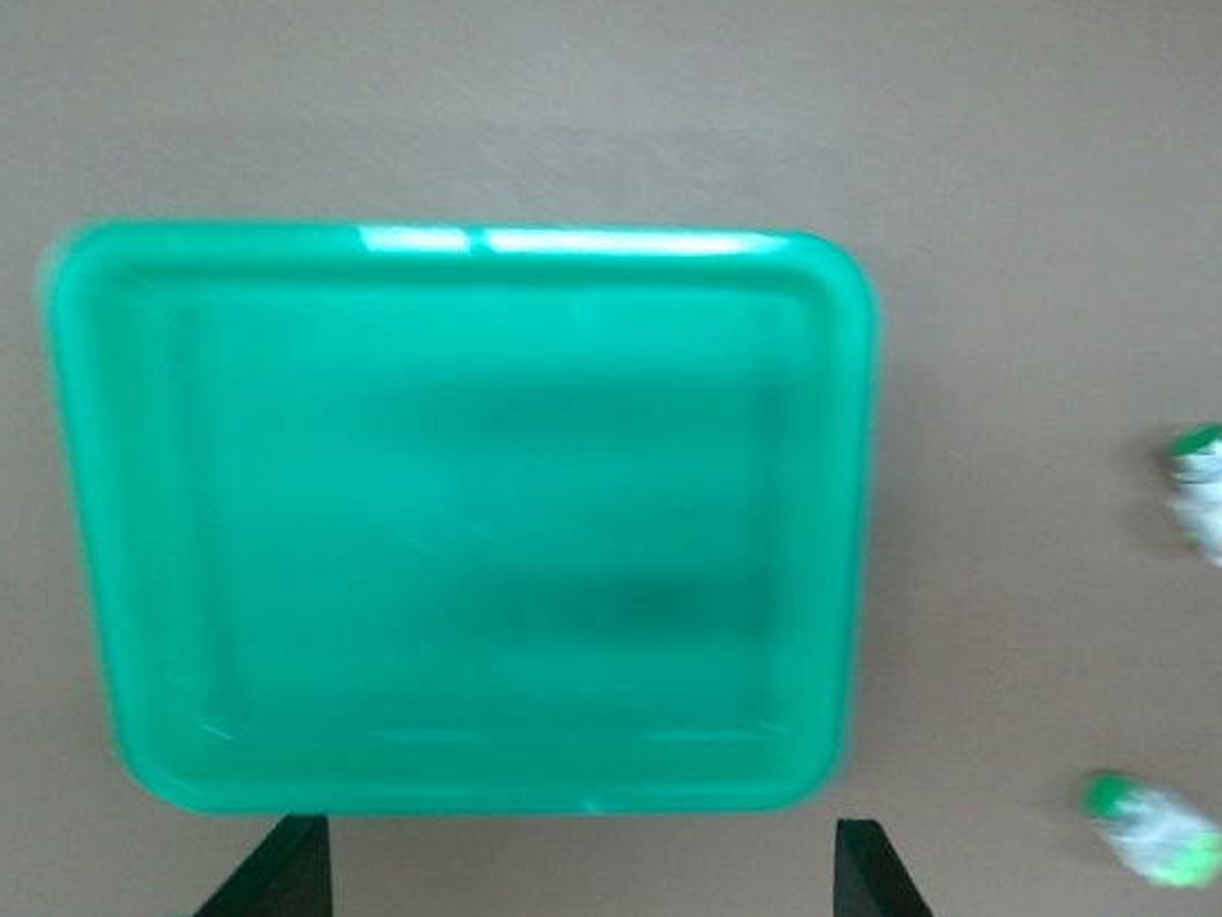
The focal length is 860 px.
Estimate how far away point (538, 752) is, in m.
0.41
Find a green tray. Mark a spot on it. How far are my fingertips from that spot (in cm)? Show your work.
Where the fingertips would meet: at (585, 837), depth: about 16.4 cm
Green tray: at (471, 520), depth: about 39.0 cm
Ahead = object depth - fingertip depth = 39.0 - 16.4 = 22.6 cm
Right of the fingertips: about -6.6 cm
Down from the fingertips: about -5.9 cm
Straight-line distance = sqrt(ahead^2 + right^2 + down^2) = sqrt(22.6^2 + (-6.6)^2 + (-5.9)^2) = 24.3 cm
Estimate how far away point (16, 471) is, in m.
0.38
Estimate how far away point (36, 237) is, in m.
0.35
